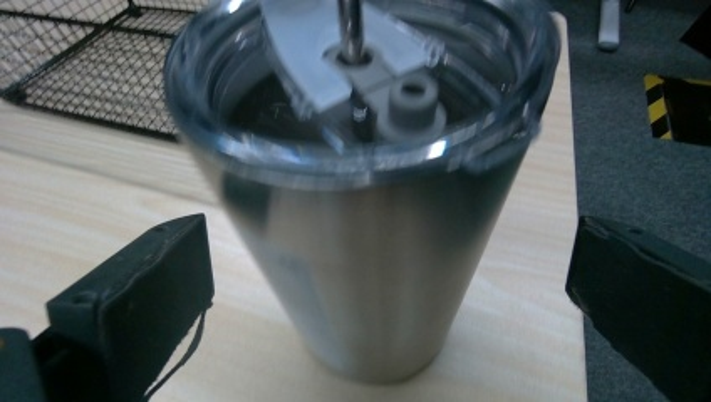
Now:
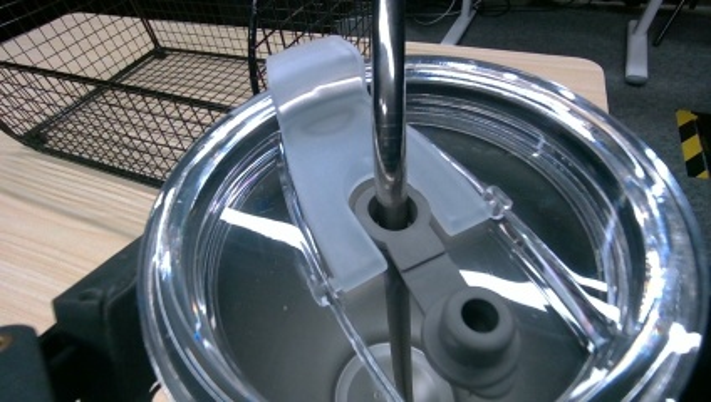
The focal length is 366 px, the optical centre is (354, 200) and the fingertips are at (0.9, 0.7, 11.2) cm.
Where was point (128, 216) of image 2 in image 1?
[119, 163]
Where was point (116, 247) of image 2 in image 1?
[110, 189]
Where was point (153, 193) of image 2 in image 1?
[142, 140]
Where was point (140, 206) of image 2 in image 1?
[130, 154]
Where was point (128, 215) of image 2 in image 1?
[119, 161]
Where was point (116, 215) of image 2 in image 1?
[107, 162]
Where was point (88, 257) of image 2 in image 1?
[83, 199]
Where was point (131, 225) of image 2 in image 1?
[124, 170]
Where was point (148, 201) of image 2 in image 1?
[137, 149]
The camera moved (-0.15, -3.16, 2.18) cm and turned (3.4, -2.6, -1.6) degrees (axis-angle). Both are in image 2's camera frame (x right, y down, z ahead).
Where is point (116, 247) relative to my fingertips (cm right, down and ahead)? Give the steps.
Match in image 1: (110, 189)
Lens distortion: small
With the camera's turn undone = (110, 189) rotated by (-3.4, 2.6, 1.6) degrees = (134, 204)
Disparity in y = 204 - 247 = -43 px
Pixels from centre = 204 - 200 = 4 px
Depth = (focal length · move down - pixels from centre · move ahead) / disparity = (366 · (-3.16) - 4 · 2.18) / (-43) = (-1156.56 - 8.72) / (-43) = -1165.28 / (-43) = 27.1 cm
Right of the camera ≈ -17.8 cm
Down from the camera ≈ 3.5 cm
From the fingertips = (right, down, depth) - fingertips = (-17.8, 3.5, 27.1) - (0.9, 0.7, 11.2) = (-18.7, 2.8, 15.9) cm
Between the fingers? no
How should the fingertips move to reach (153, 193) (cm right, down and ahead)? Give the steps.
Match in image 1: (142, 140)
Lens distortion: small
With the camera's turn undone = (142, 140) rotated by (-3.4, 2.6, 1.6) degrees = (167, 158)
Disparity in y = 158 - 193 = -35 px
Pixels from centre = 158 - 200 = -42 px
Depth = (focal length · move down - pixels from centre · move ahead) / disparity = (366 · (-3.16) - (-42) · 2.18) / (-35) = (-1156.56 - (-91.56)) / (-35) = -1065 / (-35) = 30.4 cm
Right of the camera ≈ -16.9 cm
Down from the camera ≈ -0.6 cm
From the fingertips = (right, down, depth) - fingertips = (-16.9, -0.6, 30.4) - (0.9, 0.7, 11.2) = (-17.8, -1.3, 19.2) cm
Between the fingers? no
